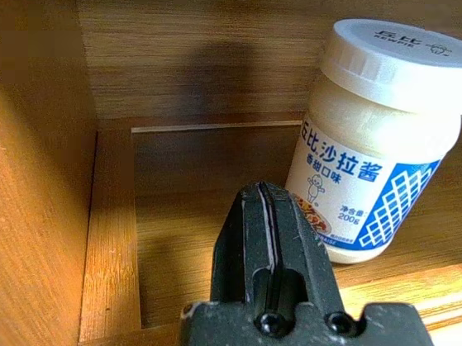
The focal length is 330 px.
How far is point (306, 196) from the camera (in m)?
0.154
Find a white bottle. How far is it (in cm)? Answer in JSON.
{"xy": [394, 89], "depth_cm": 10.8}
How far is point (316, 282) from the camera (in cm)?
6.9
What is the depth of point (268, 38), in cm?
24.8
